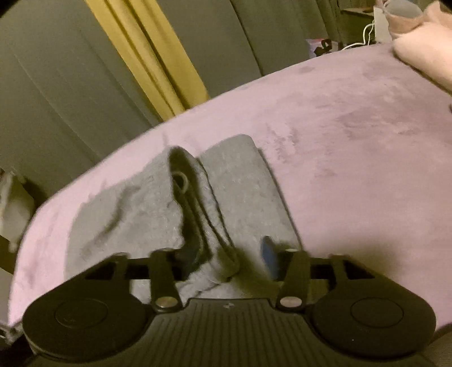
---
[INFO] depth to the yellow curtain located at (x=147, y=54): 95.7 centimetres
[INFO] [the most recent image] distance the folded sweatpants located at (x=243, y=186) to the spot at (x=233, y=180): 1.8 centimetres
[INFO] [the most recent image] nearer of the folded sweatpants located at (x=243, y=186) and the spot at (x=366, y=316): the spot at (x=366, y=316)
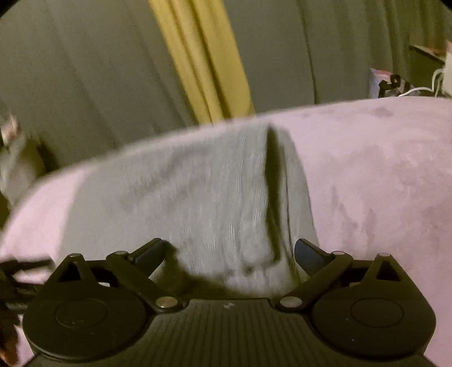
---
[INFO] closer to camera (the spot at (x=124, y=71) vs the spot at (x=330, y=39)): the spot at (x=330, y=39)
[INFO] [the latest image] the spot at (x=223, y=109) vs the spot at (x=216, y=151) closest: the spot at (x=216, y=151)
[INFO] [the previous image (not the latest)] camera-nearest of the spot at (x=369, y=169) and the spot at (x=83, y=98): the spot at (x=369, y=169)
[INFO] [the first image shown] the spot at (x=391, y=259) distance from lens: 17.0 centimetres
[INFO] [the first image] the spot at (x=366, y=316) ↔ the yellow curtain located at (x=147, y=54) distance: 132.5 centimetres
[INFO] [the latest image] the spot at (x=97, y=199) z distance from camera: 22.0 centimetres
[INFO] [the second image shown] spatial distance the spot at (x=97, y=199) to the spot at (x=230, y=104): 89.9 centimetres
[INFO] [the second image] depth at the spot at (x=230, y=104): 97.9 centimetres
